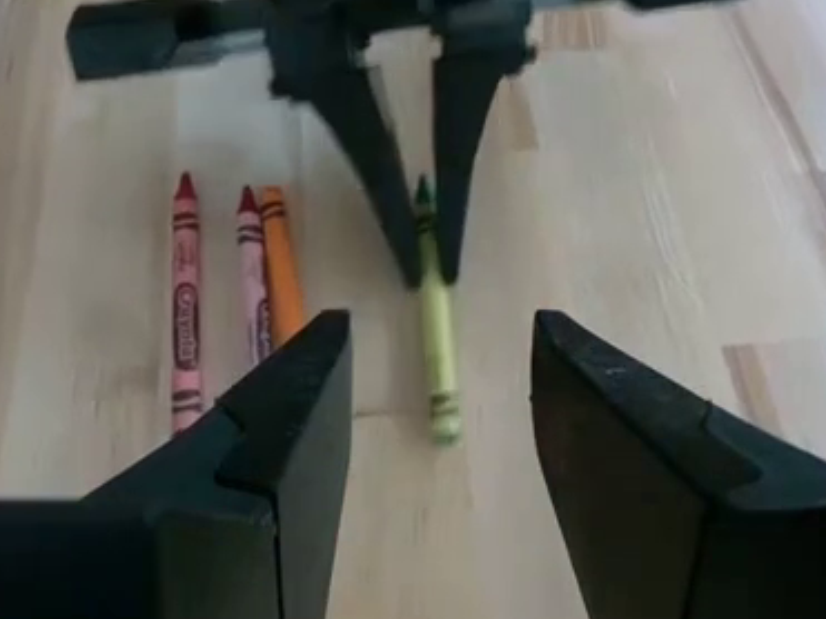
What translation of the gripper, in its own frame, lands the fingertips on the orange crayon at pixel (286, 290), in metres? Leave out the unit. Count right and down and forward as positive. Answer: -0.042, +0.042, +0.111
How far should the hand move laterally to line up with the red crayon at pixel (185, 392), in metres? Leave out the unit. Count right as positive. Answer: -0.068
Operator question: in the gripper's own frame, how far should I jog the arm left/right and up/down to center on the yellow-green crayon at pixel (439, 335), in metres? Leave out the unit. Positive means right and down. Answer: +0.006, +0.052
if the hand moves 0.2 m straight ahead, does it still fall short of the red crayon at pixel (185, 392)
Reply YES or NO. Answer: NO
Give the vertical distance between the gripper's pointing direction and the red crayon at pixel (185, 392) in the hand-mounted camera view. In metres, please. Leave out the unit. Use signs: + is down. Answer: +0.062
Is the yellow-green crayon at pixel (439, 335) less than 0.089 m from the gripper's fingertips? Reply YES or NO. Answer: NO
